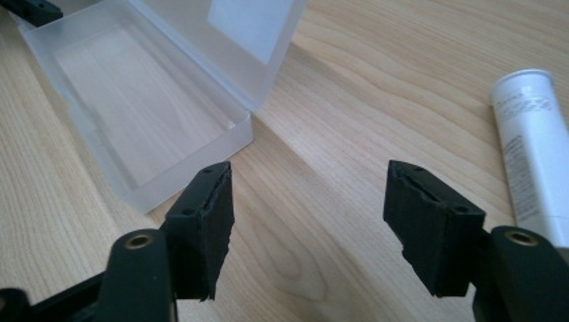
The range from the camera to the box at 136,101 is 18.4 centimeters.
Pixel 408,94 is at a depth of 17.4 centimeters.
The z-distance from the camera to the tube at 533,153 is 12.5 centimeters.
The estimated depth of pixel 255,18 from the camera is 13.6 centimeters.
